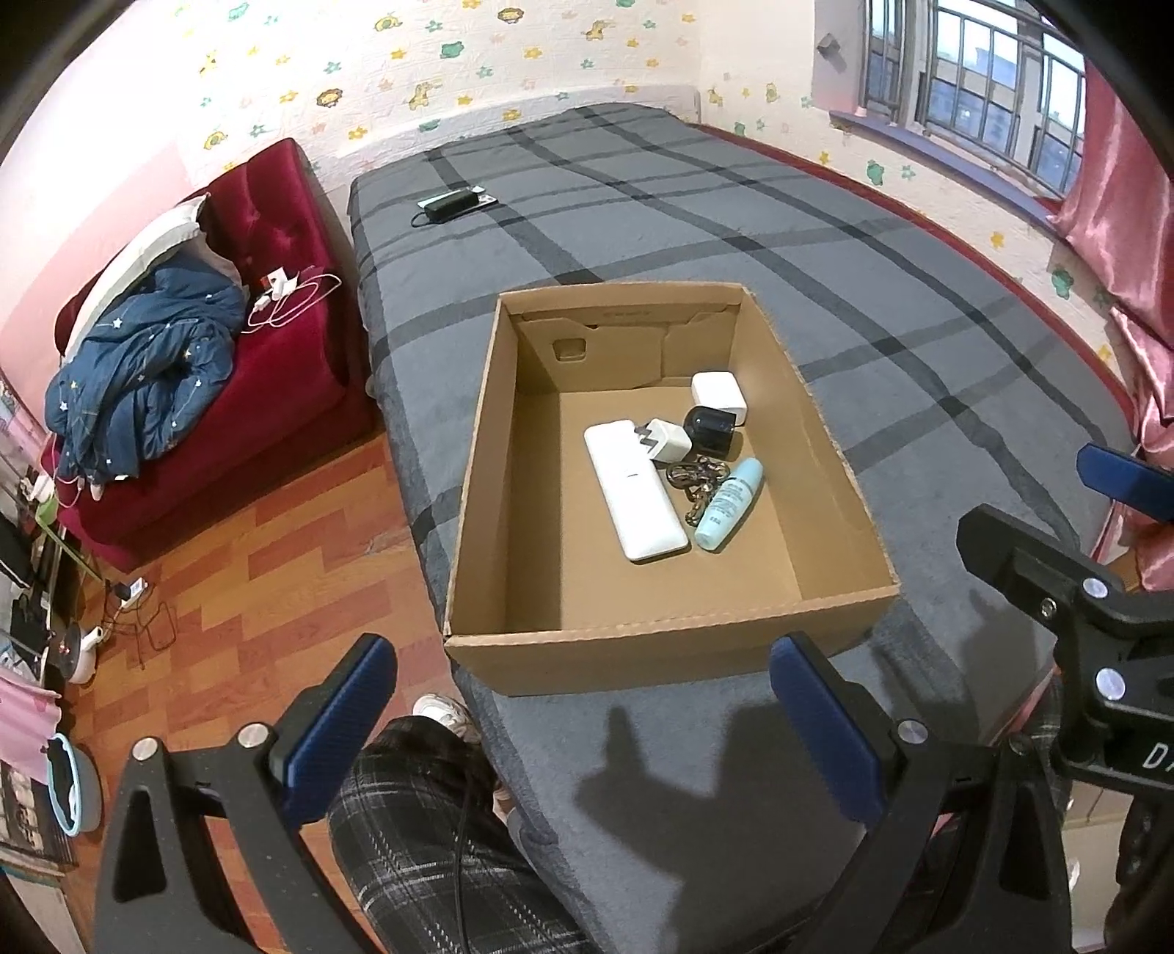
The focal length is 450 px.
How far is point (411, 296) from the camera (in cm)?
59.2
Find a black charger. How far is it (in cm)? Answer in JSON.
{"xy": [711, 430], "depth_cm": 35.2}
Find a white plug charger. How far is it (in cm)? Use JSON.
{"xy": [665, 440], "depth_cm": 34.6}
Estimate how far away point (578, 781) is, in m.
0.242
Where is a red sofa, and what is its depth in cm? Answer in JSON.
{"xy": [292, 241], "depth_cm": 110.4}
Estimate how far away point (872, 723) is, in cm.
6.7
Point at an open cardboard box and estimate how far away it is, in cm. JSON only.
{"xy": [477, 469], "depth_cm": 24.8}
